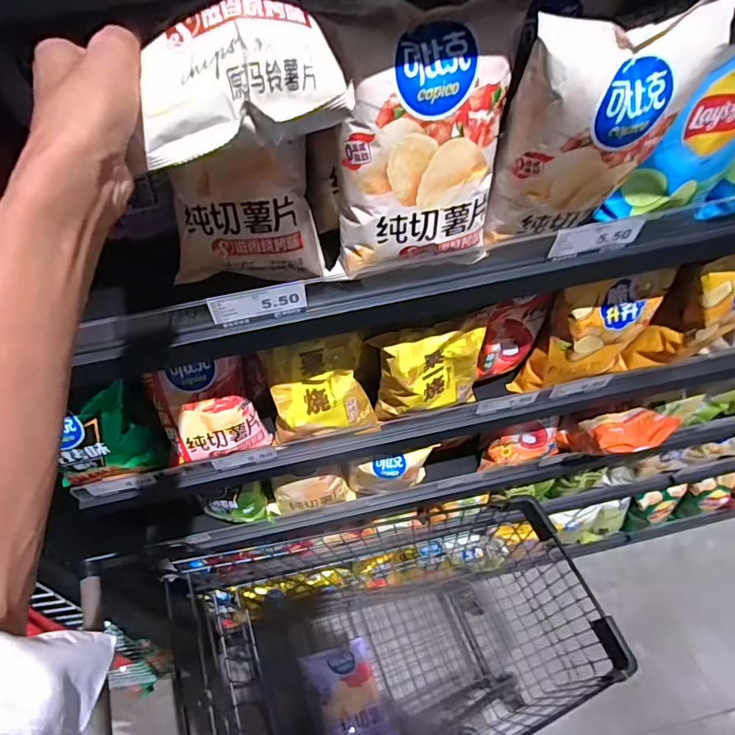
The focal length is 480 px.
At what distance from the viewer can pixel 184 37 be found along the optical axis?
28.4 cm

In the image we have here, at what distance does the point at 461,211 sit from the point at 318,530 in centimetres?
76.1

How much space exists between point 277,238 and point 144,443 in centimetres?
36.2

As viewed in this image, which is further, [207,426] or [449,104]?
[207,426]

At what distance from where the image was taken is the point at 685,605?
4.651 ft

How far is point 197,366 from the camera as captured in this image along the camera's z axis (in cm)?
57.2

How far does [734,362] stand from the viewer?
34.18 inches

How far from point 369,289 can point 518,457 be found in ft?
1.78

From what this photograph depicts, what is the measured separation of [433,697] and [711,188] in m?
1.15

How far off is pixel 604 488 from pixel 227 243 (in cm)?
106.4

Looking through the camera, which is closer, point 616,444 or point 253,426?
point 253,426

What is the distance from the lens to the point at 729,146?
0.50 metres

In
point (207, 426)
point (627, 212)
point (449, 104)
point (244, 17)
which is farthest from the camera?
point (207, 426)

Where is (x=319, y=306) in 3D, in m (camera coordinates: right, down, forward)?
(-0.051, -0.057, 0.488)

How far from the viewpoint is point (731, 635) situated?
135.5cm

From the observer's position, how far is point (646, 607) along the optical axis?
1.41 metres

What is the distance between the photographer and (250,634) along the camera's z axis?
2.522 ft

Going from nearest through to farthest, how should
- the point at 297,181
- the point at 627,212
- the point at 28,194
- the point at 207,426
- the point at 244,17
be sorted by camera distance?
the point at 28,194
the point at 244,17
the point at 297,181
the point at 627,212
the point at 207,426

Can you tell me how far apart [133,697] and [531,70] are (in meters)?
1.63

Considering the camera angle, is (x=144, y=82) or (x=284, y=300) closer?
(x=144, y=82)

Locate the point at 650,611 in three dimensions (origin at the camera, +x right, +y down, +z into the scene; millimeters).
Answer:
(837, 737, 1401)

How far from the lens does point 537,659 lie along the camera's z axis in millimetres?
923

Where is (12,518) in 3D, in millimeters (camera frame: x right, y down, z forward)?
(-179, 76, 216)
